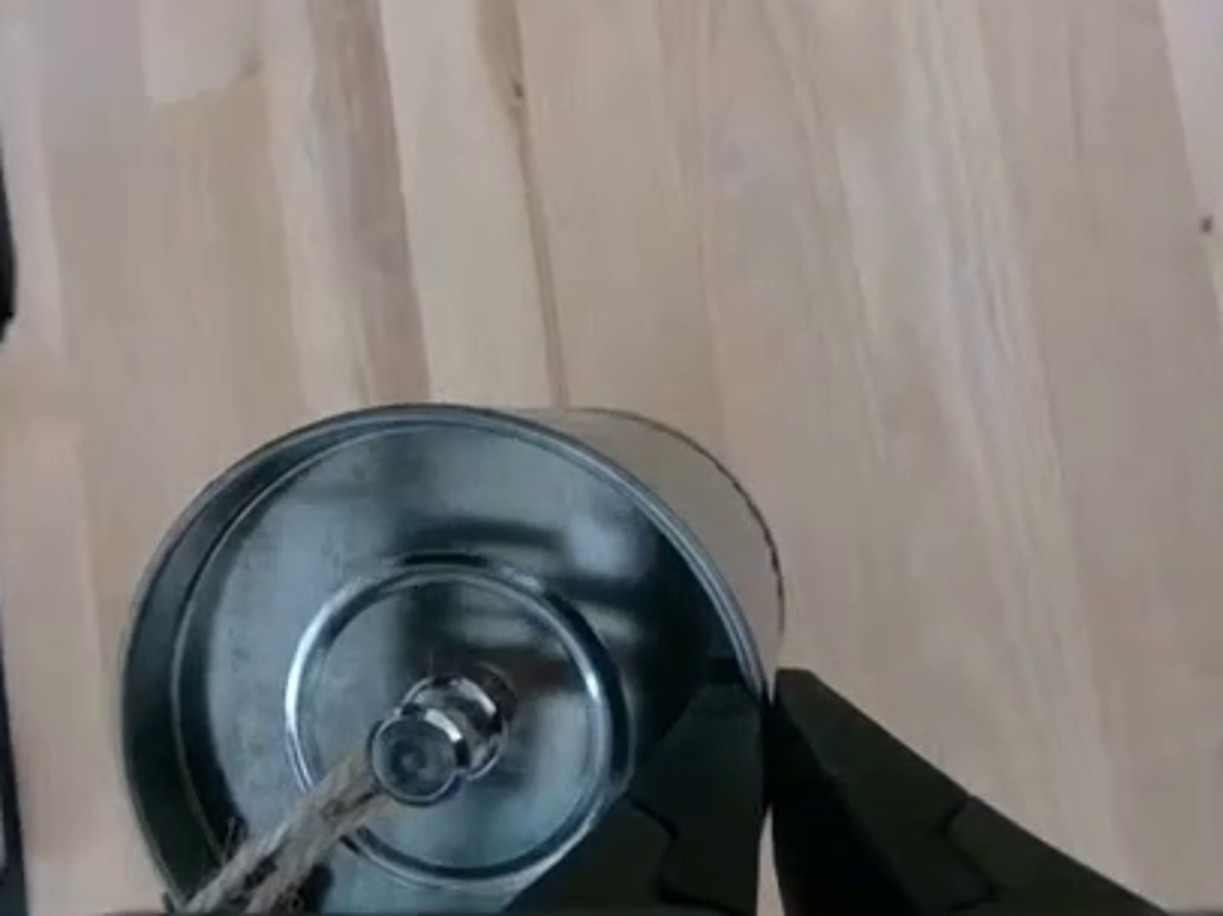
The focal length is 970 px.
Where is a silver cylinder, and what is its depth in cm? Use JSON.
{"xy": [521, 554], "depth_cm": 11.2}
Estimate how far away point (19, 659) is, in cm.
35.5
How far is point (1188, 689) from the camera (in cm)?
26.2
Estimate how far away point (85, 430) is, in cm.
35.3
